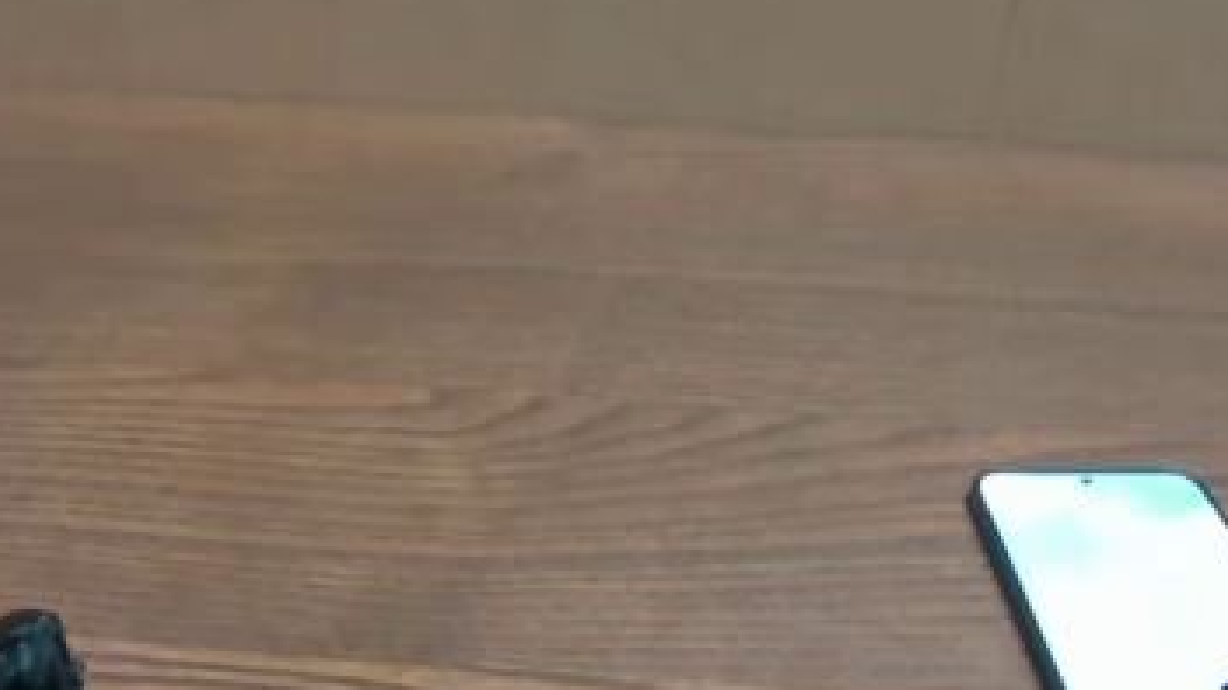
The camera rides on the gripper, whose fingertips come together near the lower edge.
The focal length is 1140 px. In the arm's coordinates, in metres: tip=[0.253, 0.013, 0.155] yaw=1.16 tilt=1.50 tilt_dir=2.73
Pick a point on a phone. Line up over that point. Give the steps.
Phone: at (1135, 583)
Where the gripper would land: below the image
Error right in the image: about 0.156 m
Error up in the image: about 0.173 m
Image right, in the arm's axes = (cos(yaw), sin(yaw)) = (cos(1.16), sin(1.16)) = (0.399, 0.917)
Image up, in the arm's axes = (-sin(yaw), cos(yaw)) = (-0.917, 0.399)
Move = error right * image right + error up * image up = 0.156 * (0.399, 0.917) + 0.173 * (-0.917, 0.399) = (-0.096, 0.212) m
Goal = tip + move = (0.253, 0.013) + (-0.096, 0.212) = (0.157, 0.225) m
Length of the move = sqrt((-0.096)^2 + 0.212^2) = 0.233 m
Lined up before moving (within 0.02 m)? 0.233 >= 0.02, so no
